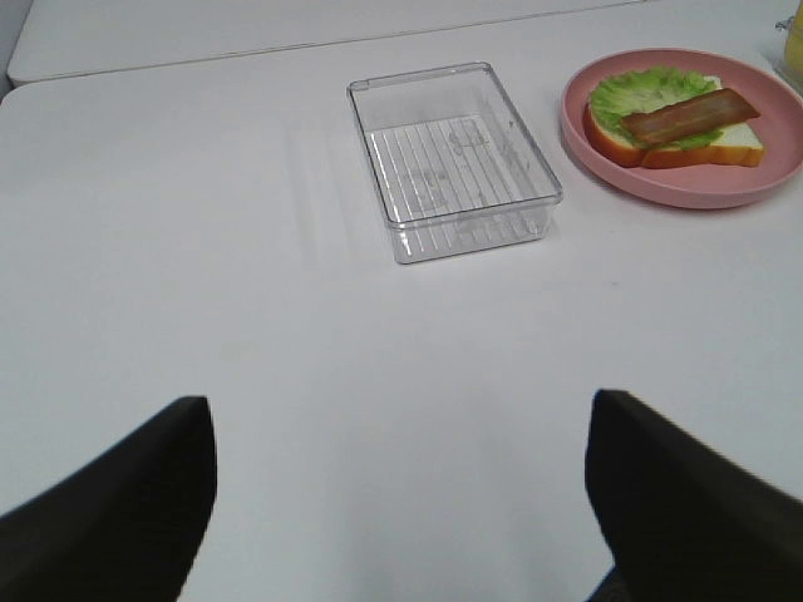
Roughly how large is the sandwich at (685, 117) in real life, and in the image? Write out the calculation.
True size ≈ 14.3 cm
Endpoints: (584, 117), (755, 117)
Size in the image = 755 - 584 = 171 px
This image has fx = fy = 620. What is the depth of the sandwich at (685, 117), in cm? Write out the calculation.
Distance = focal length · true size / size in the image = 620 · 14.3 / 171 = 51.8 cm
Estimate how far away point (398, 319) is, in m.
0.441
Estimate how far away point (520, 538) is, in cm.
34.1
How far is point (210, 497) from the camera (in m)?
0.117
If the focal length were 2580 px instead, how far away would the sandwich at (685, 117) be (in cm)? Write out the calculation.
Distance = focal length · true size / size in the image = 2580 · 14.3 / 171 = 215.8 cm
